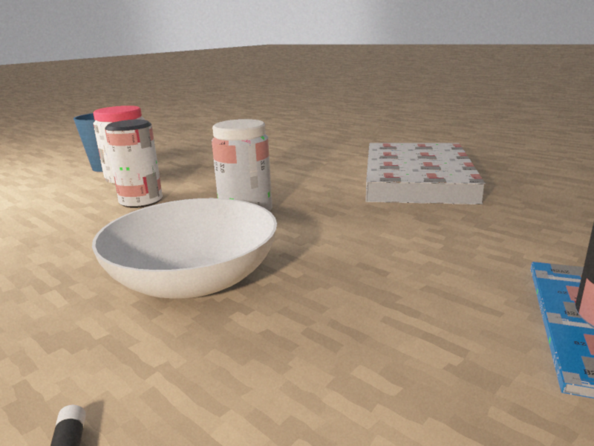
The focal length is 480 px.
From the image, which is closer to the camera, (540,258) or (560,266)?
(560,266)

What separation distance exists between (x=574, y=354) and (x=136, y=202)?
58.4 centimetres

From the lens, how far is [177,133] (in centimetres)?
121.5

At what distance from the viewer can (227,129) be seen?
608 millimetres

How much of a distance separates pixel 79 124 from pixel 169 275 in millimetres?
584

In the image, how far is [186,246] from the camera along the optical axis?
0.561 m

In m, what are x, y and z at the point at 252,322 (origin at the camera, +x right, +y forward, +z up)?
(-0.041, 0.430, -0.090)

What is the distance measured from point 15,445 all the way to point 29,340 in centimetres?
12.6

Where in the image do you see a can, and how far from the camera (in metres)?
[134, 163], 0.688 metres

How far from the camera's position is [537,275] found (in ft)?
1.549

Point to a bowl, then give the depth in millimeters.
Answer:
(185, 246), 561 millimeters

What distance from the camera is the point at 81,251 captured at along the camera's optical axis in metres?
0.582

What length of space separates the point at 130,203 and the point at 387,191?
1.256 feet

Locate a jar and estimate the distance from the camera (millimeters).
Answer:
(242, 161), 618 millimeters

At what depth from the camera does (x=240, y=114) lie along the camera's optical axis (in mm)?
1435

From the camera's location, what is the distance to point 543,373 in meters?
0.356

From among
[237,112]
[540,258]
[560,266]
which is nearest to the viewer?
[560,266]

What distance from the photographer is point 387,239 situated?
58.3 centimetres

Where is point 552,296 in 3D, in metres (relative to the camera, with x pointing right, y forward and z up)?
(0.234, 0.436, -0.067)

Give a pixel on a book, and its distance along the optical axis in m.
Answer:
[422, 174], 0.720 m

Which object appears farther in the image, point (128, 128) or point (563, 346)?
point (128, 128)
